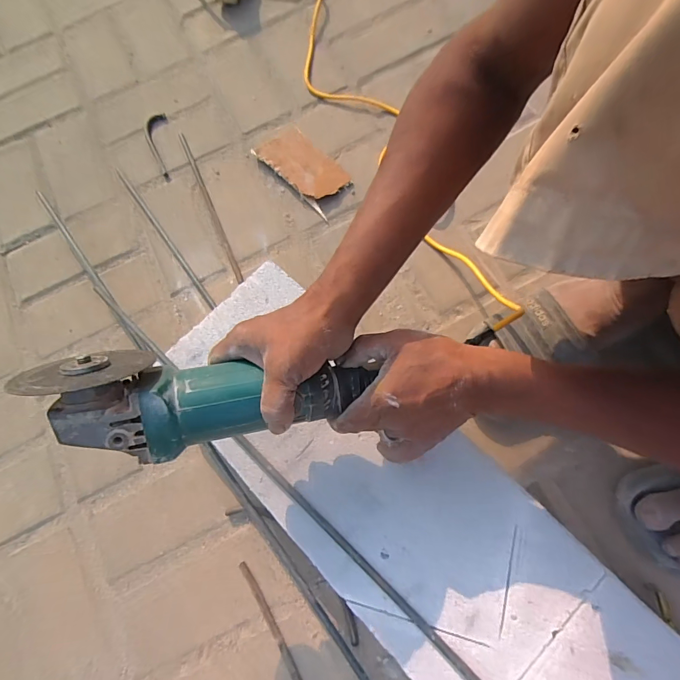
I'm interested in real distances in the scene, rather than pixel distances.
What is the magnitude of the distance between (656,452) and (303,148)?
59.0cm

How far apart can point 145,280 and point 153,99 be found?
0.33 m

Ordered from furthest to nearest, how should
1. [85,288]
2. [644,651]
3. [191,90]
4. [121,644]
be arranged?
[191,90] > [85,288] > [121,644] > [644,651]

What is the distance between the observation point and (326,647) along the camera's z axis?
1.466ft

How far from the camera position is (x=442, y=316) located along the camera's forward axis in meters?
0.55

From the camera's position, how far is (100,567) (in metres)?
0.48

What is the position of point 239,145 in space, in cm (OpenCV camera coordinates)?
(-16.8, -32.3, 66.2)

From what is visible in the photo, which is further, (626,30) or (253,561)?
(253,561)

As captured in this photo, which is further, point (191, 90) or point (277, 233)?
point (191, 90)

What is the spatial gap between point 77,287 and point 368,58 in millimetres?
602

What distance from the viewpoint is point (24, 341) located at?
0.57m

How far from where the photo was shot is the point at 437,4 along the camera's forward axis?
705 mm

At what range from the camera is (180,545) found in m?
0.48

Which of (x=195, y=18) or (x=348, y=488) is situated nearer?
(x=348, y=488)

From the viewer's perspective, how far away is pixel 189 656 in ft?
1.48

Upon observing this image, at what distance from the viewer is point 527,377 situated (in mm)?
308

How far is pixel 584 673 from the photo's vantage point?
1.176 feet

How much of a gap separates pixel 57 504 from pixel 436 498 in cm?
46.7

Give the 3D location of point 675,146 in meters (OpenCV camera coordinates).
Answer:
(0.115, -0.066, 0.136)

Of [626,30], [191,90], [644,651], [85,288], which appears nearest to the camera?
[626,30]

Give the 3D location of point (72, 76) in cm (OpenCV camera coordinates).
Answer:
(-47.6, -46.9, 70.9)

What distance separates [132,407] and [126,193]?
1.620 ft

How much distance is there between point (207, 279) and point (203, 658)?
472 mm
